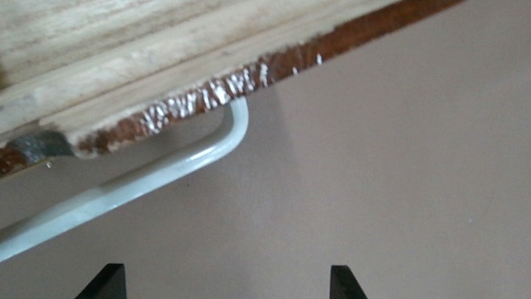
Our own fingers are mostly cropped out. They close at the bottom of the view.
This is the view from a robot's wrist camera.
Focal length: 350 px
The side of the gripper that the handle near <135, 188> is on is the left.
